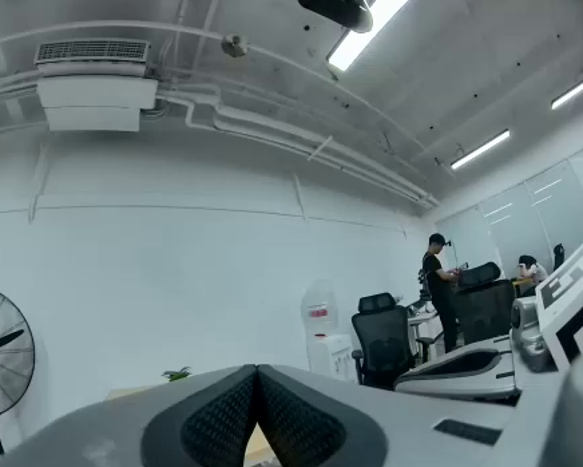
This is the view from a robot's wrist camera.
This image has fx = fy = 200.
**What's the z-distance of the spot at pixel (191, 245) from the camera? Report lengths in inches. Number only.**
57.4

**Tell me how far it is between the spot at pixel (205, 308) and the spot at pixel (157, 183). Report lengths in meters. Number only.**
1.144

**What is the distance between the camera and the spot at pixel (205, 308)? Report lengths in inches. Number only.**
51.7

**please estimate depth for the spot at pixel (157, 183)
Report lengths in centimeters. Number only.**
149.8

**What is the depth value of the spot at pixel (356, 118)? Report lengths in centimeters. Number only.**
310.4

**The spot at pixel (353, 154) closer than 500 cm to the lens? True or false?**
true

